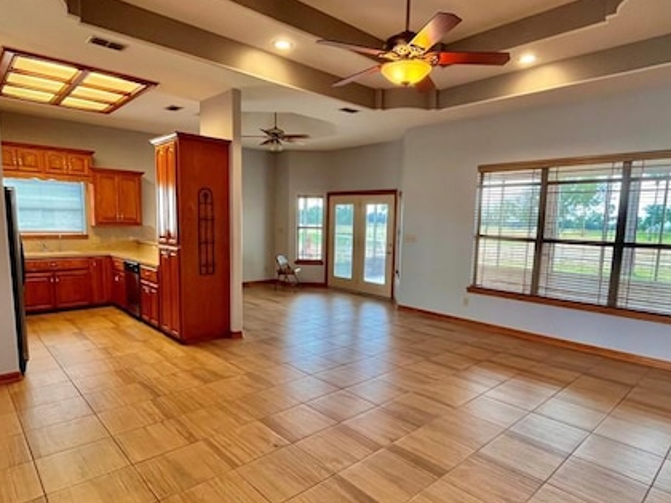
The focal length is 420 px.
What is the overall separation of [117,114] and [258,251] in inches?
152

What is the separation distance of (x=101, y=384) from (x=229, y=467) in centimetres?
182

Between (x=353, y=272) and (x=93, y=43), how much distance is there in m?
5.98

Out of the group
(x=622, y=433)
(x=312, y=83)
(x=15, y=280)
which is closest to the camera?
(x=622, y=433)

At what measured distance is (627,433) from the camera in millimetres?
2926

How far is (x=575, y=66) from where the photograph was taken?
419 cm

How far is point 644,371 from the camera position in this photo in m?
4.19

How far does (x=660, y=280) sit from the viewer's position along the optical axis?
4362mm

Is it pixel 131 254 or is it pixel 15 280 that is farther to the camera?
pixel 131 254

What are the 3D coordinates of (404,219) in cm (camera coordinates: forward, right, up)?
(682, 113, 50)

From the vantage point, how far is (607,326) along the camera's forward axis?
4.66 m

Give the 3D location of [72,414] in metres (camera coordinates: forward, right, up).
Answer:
(3.06, -1.93, -1.20)

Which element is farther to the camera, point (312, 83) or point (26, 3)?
point (312, 83)

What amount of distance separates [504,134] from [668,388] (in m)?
3.41

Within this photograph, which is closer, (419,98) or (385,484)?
(385,484)

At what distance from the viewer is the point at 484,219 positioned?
19.1ft

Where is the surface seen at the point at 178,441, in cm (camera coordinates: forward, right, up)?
(272, -103, -125)

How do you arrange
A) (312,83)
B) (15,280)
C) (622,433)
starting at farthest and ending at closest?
(312,83) → (15,280) → (622,433)

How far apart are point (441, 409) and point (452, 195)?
367 centimetres

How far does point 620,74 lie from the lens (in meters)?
3.95

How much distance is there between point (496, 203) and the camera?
5.72 metres

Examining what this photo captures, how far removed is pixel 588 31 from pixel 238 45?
9.96 feet

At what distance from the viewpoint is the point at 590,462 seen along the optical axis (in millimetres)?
2563
